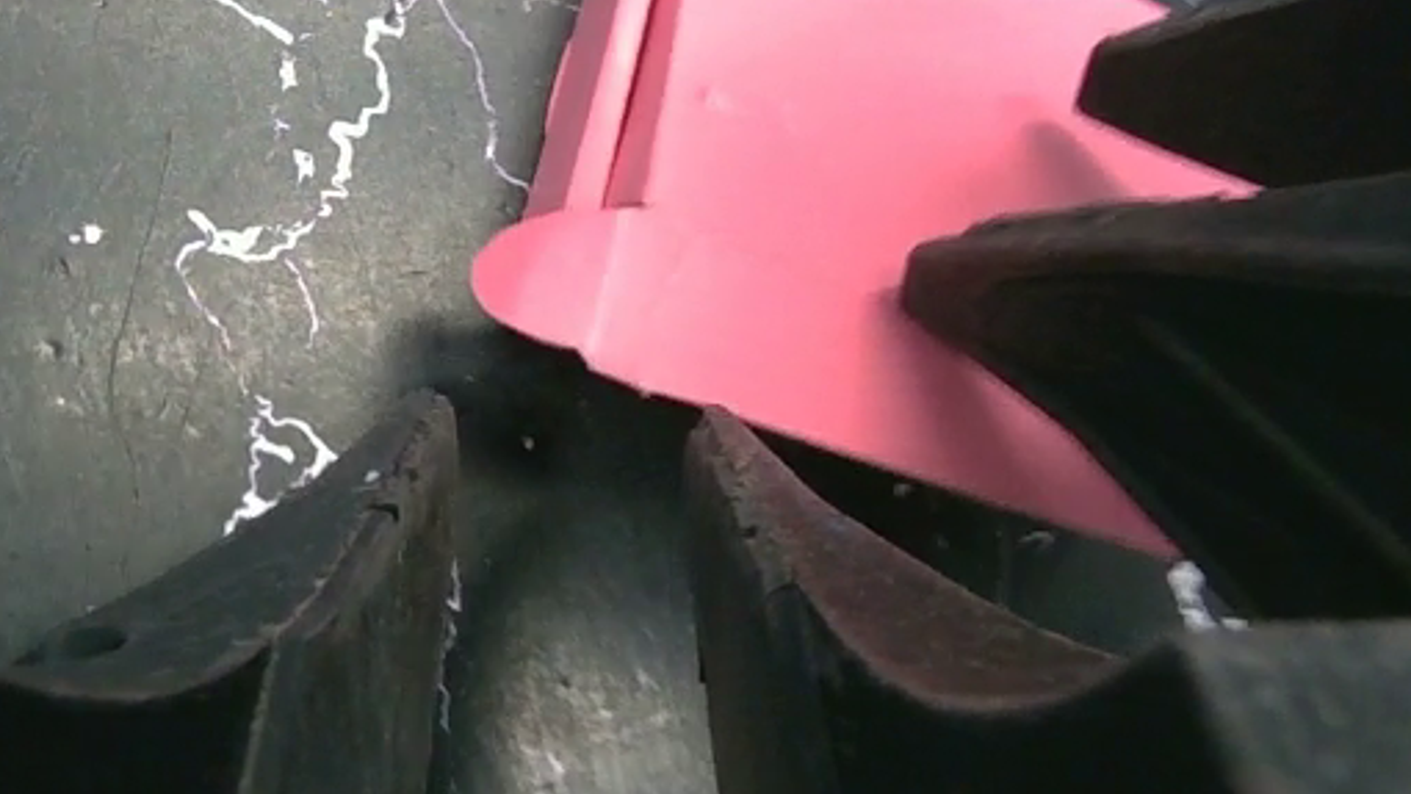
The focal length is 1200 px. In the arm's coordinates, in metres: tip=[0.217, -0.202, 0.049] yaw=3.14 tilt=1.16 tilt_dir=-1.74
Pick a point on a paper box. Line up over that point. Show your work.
Paper box: at (817, 206)
Where the gripper would land: (482, 457)
Gap right in the picture ≈ 0.036 m
Gap up in the picture ≈ 0.032 m
Picture right, in the arm's axes = (cos(yaw), sin(yaw)) = (cos(3.14), sin(3.14)) = (-1.000, 0.002)
Picture up, in the arm's axes = (-sin(yaw), cos(yaw)) = (-0.002, -1.000)
Move = gap right * picture right + gap up * picture up = 0.036 * (-1.000, 0.002) + 0.032 * (-0.002, -1.000) = (-0.036, -0.032) m
Goal = tip + move = (0.217, -0.202) + (-0.036, -0.032) = (0.181, -0.234) m
Length of the move = sqrt((-0.036)^2 + (-0.032)^2) = 0.048 m
Already lined up (within 0.02 m)? 0.048 >= 0.02, so no
